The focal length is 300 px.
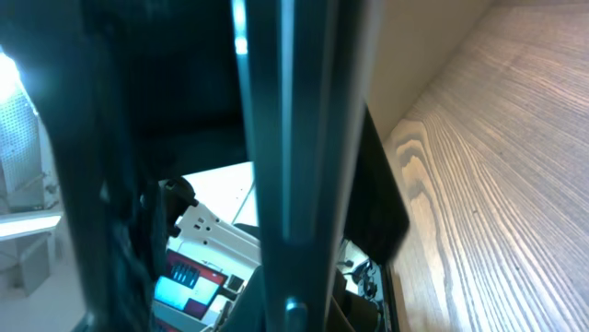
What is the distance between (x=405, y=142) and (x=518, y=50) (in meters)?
0.293

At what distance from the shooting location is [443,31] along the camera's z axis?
0.698 meters

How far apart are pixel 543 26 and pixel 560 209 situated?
0.328 metres

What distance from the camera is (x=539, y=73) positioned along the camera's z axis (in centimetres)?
42.4

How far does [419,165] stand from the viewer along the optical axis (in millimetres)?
619

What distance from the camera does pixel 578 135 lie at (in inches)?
12.95

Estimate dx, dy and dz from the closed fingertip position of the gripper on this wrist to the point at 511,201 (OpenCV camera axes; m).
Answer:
(0.273, 0.010, 0.273)

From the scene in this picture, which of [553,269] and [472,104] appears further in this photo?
[472,104]

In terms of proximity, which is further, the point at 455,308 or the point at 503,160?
the point at 503,160

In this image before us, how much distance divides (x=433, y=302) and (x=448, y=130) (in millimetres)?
326

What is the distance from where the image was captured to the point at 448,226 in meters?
0.452

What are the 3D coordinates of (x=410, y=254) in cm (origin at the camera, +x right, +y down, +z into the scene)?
(20.3, 15.2, 50.6)

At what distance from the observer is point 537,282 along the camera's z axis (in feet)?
0.970

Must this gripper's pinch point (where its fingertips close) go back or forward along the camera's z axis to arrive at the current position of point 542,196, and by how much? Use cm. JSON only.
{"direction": "forward", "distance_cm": 23.8}

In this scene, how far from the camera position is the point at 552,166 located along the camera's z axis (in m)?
0.339

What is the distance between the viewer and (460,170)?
489 millimetres

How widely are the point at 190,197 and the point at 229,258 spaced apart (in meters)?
0.096

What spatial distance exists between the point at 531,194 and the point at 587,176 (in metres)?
0.056

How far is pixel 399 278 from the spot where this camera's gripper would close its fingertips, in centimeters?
47.5

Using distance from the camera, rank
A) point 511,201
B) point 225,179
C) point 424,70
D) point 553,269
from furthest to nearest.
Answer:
1. point 225,179
2. point 424,70
3. point 511,201
4. point 553,269

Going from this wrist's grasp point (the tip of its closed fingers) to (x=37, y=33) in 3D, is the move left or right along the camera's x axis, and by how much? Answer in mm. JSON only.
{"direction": "left", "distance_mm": 48}

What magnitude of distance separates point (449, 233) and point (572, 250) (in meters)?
0.167

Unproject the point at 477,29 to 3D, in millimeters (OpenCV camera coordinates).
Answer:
(413, -303, 659)

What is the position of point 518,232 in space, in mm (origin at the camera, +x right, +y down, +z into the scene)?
(261, 78, 340)

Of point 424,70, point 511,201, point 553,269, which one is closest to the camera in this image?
point 553,269

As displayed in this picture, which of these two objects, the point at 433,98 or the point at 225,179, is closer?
the point at 433,98

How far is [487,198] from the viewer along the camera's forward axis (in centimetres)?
40.7
